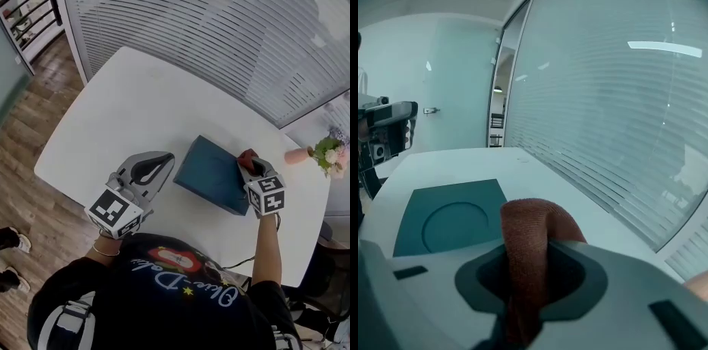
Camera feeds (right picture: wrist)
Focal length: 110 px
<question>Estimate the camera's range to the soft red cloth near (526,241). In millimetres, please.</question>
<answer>73</answer>
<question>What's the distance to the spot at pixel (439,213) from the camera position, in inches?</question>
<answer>5</answer>
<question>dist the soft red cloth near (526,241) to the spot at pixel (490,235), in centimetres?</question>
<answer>7</answer>
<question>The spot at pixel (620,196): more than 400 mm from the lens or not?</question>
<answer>no</answer>
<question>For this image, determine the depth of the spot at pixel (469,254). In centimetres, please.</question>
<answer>6</answer>
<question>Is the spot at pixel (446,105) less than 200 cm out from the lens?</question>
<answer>yes</answer>
